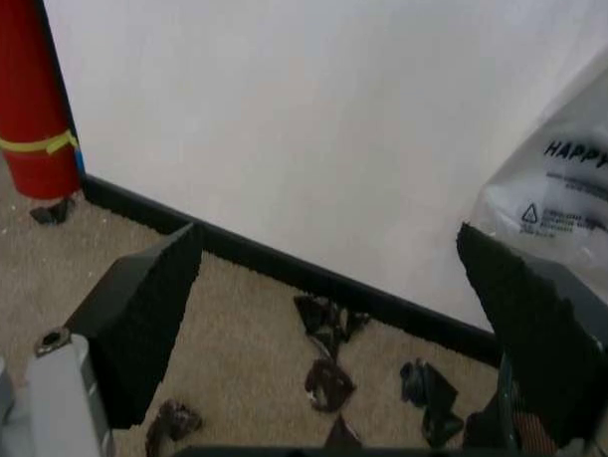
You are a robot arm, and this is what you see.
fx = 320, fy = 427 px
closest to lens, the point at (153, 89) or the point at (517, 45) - The point at (517, 45).
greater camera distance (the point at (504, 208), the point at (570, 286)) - The point at (504, 208).
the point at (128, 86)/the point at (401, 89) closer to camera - The point at (401, 89).
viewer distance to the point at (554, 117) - 13 inches.
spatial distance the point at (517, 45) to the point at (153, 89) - 18 inches.
